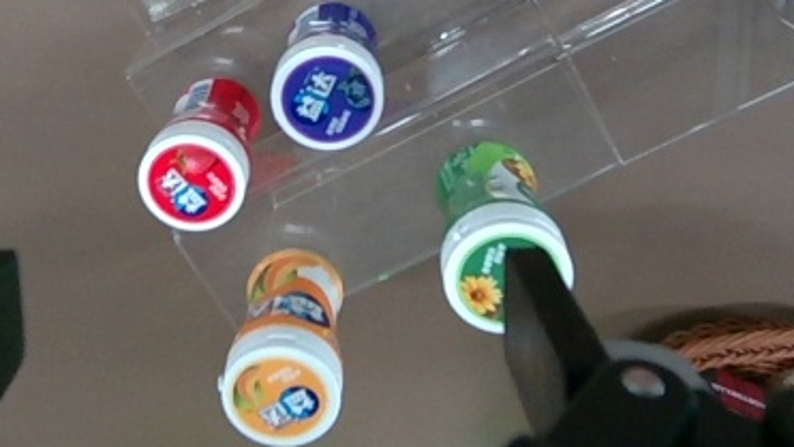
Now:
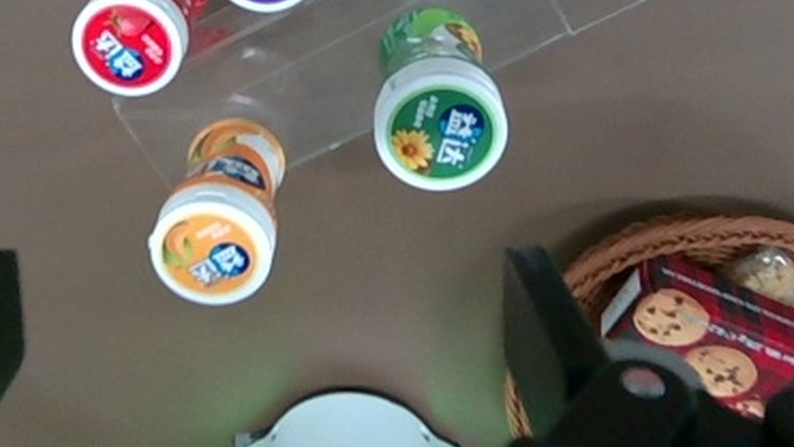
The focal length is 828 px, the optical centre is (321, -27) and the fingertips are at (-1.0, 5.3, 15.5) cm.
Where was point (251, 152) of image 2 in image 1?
[313, 286]
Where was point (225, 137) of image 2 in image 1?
[286, 270]
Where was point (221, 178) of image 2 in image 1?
[288, 318]
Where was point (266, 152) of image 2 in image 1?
[326, 284]
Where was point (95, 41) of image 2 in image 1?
[160, 179]
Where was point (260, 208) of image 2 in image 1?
[327, 348]
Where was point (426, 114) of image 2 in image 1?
[494, 261]
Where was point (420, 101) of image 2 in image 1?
[488, 249]
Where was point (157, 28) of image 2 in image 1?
[221, 166]
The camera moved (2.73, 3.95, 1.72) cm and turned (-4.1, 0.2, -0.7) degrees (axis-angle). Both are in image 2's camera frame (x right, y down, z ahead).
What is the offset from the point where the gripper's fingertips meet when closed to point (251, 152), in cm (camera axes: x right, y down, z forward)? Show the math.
Match in image 1: (313, 286)
Lens distortion: small
Without the rotation = (313, 286) rotated by (4.1, -0.2, 0.7) degrees = (307, 220)
Shift in y = 220 - 152 = 68 px
Pixels from centre = 220 - (-27) = 247 px
Depth = (focal length * move down - pixels from centre * move ahead) / shift = (828 * 3.95 - 247 * 1.72) / 68 = (3270.6 - 424.84) / 68 = 2845.76 / 68 = 41.8 cm
Right of the camera = (x - centre x) * depth / focal length = (251 - 321) * 41.8 / 828 = -3.5 cm
Down from the camera = (y - centre y) * depth / focal length = (152 - (-27)) * 41.8 / 828 = 9.0 cm
From the fingertips = (right, down, depth) - fingertips = (-3.5, 9.0, 41.8) - (-1.0, 5.3, 15.5) = (-2.5, 3.7, 26.3) cm
Between the fingers? no
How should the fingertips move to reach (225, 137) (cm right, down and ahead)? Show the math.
Match in image 1: (286, 270)
Lens distortion: small
Without the rotation = (286, 270) rotated by (4.1, -0.2, 0.7) degrees = (281, 204)
Shift in y = 204 - 137 = 67 px
Pixels from centre = 204 - (-27) = 231 px
Depth = (focal length * move down - pixels from centre * move ahead) / shift = (828 * 3.95 - 231 * 1.72) / 67 = (3270.6 - 397.32) / 67 = 2873.28 / 67 = 42.9 cm
Right of the camera = (x - centre x) * depth / focal length = (225 - 321) * 42.9 / 828 = -5.0 cm
Down from the camera = (y - centre y) * depth / focal length = (137 - (-27)) * 42.9 / 828 = 8.5 cm
From the fingertips = (right, down, depth) - fingertips = (-5.0, 8.5, 42.9) - (-1.0, 5.3, 15.5) = (-4.0, 3.2, 27.4) cm
Between the fingers? no
